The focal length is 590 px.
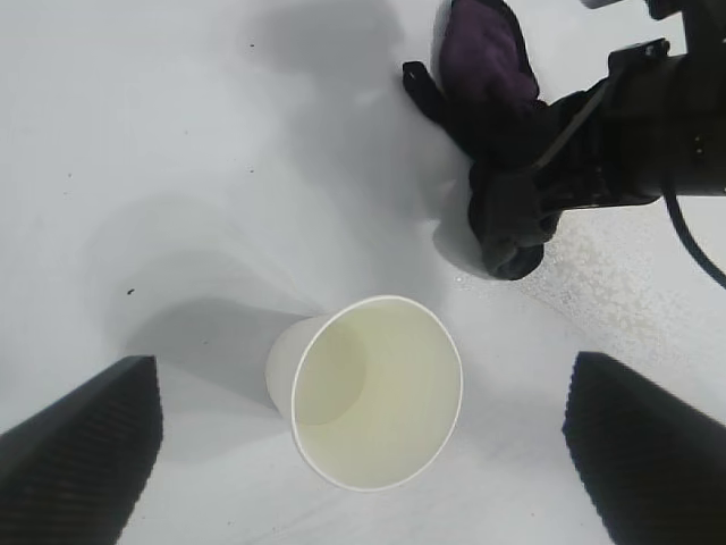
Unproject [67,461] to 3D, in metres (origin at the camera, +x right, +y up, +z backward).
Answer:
(-0.045, -0.030, -0.088)

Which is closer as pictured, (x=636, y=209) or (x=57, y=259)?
(x=57, y=259)

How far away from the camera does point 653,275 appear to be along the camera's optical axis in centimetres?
41.1

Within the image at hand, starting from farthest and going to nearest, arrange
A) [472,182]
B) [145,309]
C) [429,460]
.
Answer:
[472,182]
[145,309]
[429,460]

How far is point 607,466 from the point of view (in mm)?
108

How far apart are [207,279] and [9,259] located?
0.08m

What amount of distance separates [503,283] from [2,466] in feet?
1.01

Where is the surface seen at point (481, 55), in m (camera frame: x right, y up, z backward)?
(0.067, 0.122, -0.354)

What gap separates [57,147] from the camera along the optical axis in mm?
263

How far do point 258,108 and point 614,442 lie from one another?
0.25 meters

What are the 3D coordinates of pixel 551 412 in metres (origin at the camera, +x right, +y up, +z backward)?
(0.113, -0.097, -0.367)

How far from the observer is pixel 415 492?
326mm

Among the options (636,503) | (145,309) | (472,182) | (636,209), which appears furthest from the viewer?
(636,209)

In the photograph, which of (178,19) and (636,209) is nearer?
(178,19)

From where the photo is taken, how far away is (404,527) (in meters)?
0.32

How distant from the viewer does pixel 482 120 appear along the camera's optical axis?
1.146ft

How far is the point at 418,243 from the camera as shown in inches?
13.19

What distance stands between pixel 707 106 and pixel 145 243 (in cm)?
24.1

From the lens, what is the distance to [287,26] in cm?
31.1

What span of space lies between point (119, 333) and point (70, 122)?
0.10 m

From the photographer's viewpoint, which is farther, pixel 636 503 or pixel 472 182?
pixel 472 182

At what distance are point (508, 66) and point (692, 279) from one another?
0.21m

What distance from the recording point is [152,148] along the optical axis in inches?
11.01
